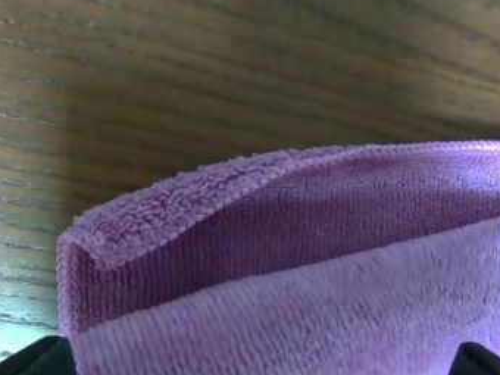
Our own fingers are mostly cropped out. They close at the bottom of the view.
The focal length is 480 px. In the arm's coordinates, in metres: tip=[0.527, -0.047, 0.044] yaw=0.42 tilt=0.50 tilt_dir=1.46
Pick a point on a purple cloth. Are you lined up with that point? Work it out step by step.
Purple cloth: pixel (281, 283)
Going straight down, the gripper lands at: (229, 330)
Offset right in the picture ≈ 0.015 m
Offset up in the picture ≈ 0.011 m
Picture right, in the arm's axes = (cos(yaw), sin(yaw)) = (cos(0.42), sin(0.42)) = (0.913, 0.408)
Picture up, in the arm's axes = (-sin(yaw), cos(yaw)) = (-0.408, 0.913)
Move = offset right × picture right + offset up × picture up = 0.015 × (0.913, 0.408) + 0.011 × (-0.408, 0.913) = (0.009, 0.016) m
New position = tip + move = (0.527, -0.047) + (0.009, 0.016) = (0.536, -0.031) m
Length of the move = √(0.009² + 0.016²) = 0.018 m
Lined up (within 0.02 m)? 0.018 < 0.02, so yes
